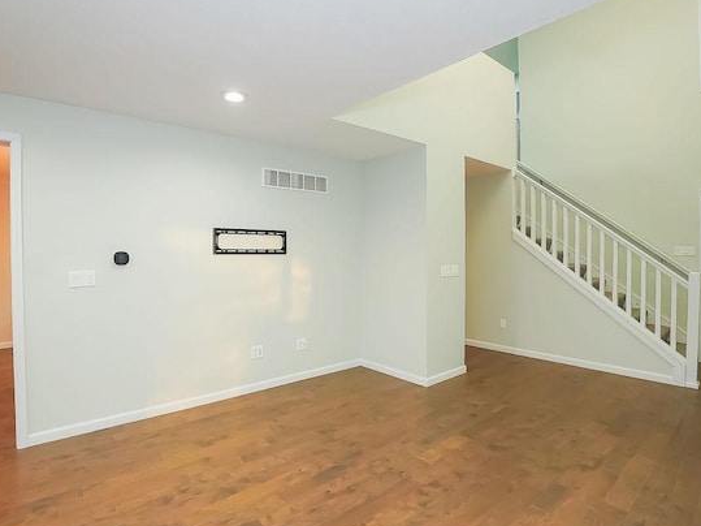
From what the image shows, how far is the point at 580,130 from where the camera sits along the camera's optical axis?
5.52 m

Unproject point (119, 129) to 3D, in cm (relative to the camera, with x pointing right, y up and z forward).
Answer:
(-184, 106, 314)

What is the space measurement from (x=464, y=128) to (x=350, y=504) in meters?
3.85

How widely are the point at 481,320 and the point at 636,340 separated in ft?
6.13

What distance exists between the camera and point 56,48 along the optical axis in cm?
213

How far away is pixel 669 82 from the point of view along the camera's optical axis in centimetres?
477

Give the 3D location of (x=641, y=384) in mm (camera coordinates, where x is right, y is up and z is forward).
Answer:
(2951, -1230, 3782)

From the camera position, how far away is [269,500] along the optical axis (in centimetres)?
213

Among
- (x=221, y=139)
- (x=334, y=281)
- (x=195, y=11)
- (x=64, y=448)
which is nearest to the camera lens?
(x=195, y=11)

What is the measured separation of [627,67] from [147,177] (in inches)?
241

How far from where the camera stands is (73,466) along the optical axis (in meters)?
2.53

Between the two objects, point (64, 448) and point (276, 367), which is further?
point (276, 367)

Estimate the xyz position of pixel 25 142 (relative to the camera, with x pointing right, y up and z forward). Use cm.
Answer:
(-228, 85, 280)

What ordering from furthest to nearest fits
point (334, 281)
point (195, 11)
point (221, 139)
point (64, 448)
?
1. point (334, 281)
2. point (221, 139)
3. point (64, 448)
4. point (195, 11)

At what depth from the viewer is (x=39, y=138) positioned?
9.32 feet

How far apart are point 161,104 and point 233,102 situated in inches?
21.5

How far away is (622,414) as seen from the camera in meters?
3.12

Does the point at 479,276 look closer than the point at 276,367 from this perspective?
No

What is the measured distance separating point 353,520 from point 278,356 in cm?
220

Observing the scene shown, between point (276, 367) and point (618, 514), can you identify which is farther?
point (276, 367)

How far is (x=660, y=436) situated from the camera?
2729mm

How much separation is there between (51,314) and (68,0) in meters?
2.14

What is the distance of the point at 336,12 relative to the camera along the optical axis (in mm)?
1773
